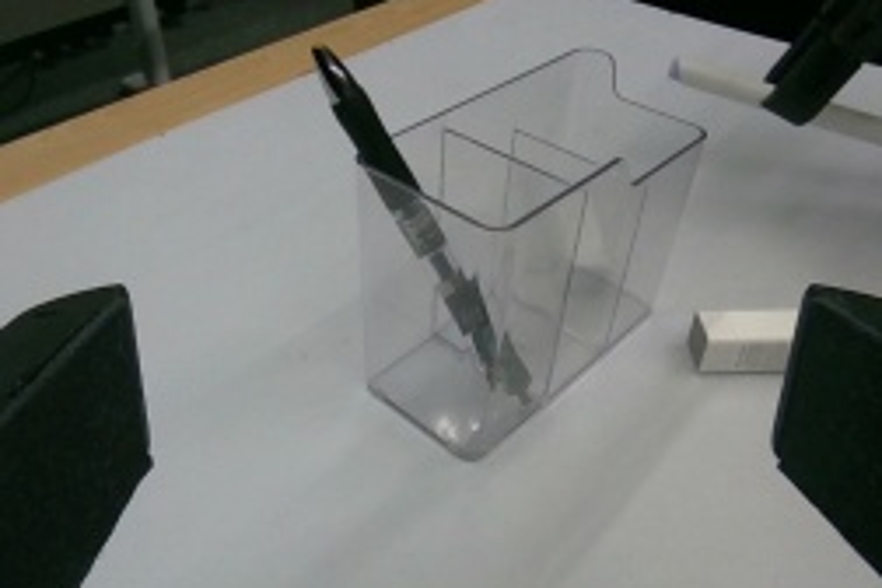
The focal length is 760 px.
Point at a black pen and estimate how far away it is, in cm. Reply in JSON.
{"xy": [351, 103], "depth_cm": 22.5}
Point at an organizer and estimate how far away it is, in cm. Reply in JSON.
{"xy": [537, 173], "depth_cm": 24.4}
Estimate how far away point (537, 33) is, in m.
0.57
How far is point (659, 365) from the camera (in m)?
0.32
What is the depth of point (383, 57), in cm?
54.2
